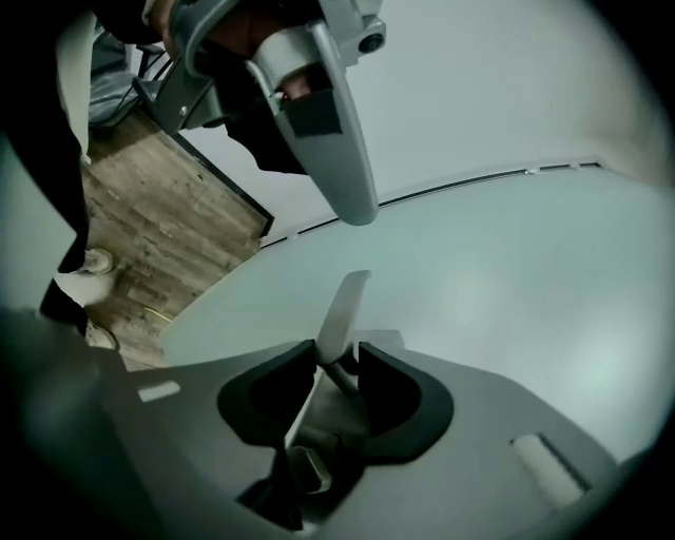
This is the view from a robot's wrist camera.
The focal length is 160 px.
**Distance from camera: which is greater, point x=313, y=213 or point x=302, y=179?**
Point x=313, y=213

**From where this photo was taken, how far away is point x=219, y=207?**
30.9in

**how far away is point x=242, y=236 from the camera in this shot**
36.4in

